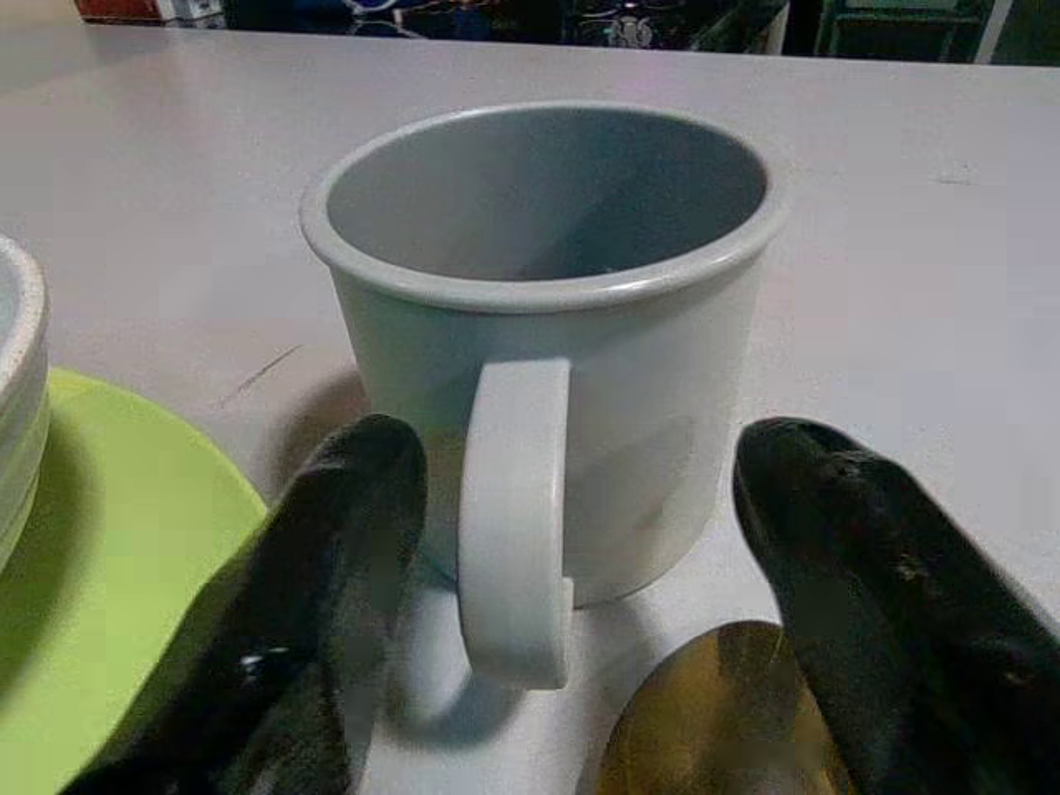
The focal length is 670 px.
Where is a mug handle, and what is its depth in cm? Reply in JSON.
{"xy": [515, 512], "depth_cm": 8.2}
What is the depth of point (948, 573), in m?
0.06
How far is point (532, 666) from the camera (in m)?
0.08
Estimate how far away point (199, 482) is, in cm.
14.9
